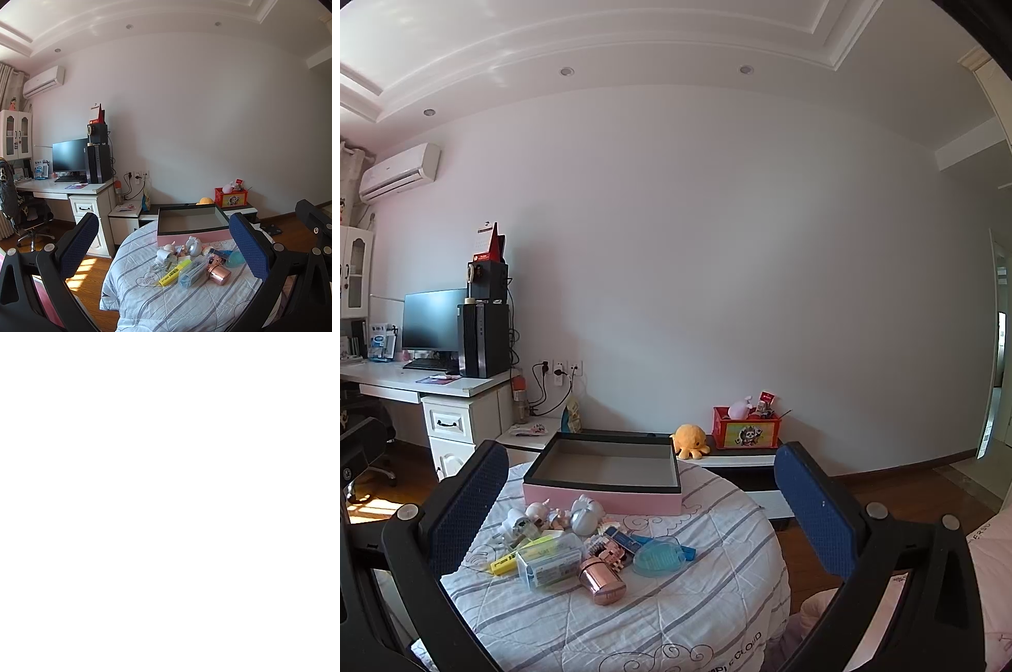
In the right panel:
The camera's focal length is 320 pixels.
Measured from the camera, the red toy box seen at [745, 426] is 152.2 centimetres away.
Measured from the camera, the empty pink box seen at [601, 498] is 48.1 centimetres away.
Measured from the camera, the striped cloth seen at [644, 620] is 25.4 centimetres away.
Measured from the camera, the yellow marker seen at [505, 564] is 29.3 centimetres away.
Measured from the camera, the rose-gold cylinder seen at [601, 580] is 28.4 centimetres away.
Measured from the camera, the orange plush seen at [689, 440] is 142.9 centimetres away.
